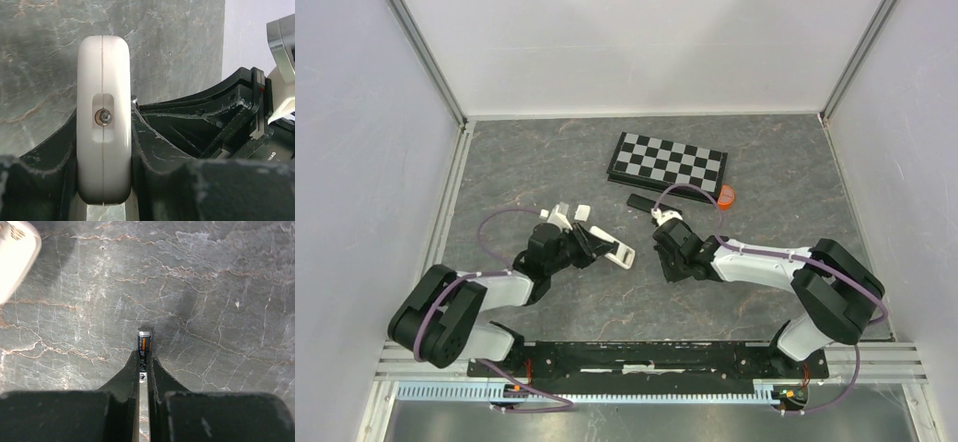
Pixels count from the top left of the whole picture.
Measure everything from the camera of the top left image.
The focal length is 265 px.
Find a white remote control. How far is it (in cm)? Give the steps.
Position in the image: (103, 130)
Endpoints: (103, 35), (103, 204)
Apparent size = 204 - 35 = 169 px
Actual size ≈ 5.4 cm
Distance = focal length * actual size / apparent size = 265 * 5.4 / 169 = 8.5 cm
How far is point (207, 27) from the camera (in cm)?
55.1
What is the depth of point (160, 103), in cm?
28.1
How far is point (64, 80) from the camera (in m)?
0.203
